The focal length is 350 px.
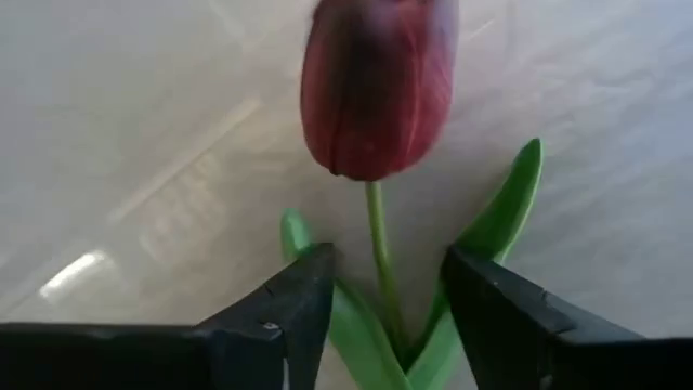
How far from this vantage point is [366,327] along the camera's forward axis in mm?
105

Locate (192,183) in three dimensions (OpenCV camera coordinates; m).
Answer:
(-0.048, -0.005, 0.107)

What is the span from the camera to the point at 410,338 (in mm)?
111

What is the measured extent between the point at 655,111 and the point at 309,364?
0.358 ft

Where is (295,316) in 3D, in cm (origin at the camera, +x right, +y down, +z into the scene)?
(-1.0, 2.2, 6.5)

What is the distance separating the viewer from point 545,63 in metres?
0.091

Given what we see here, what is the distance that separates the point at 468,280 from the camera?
8.5cm

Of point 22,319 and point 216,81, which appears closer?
point 216,81

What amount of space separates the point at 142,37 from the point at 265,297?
3.19 inches

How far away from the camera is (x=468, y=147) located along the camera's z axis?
0.098 m

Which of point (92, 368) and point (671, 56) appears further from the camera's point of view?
point (671, 56)

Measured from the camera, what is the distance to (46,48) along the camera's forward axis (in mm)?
99

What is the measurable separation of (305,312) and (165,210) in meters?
0.064

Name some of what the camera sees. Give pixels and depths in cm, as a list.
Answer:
- stem (376, 232): 10.5 cm
- dark red tulip (379, 87): 8.5 cm

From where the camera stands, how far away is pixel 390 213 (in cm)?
10.5

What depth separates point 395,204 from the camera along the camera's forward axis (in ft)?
0.340

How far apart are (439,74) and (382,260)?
2.16 inches

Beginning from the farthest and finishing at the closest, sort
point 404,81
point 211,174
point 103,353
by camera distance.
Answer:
point 211,174 → point 404,81 → point 103,353
